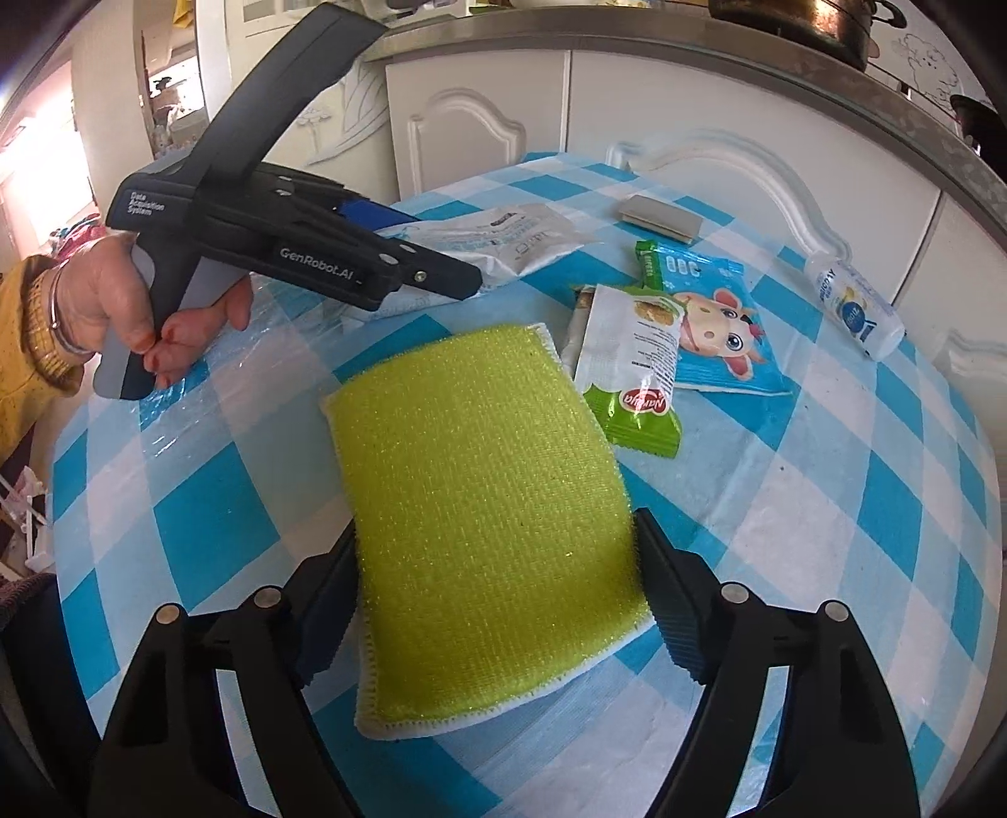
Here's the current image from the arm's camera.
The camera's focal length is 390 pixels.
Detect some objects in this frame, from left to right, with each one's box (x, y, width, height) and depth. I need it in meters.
- white plastic package: [343, 203, 251, 125]; 0.201 m
- white green snack packet: [574, 285, 109, 172]; 0.136 m
- blue snack packet: [636, 240, 153, 155]; 0.160 m

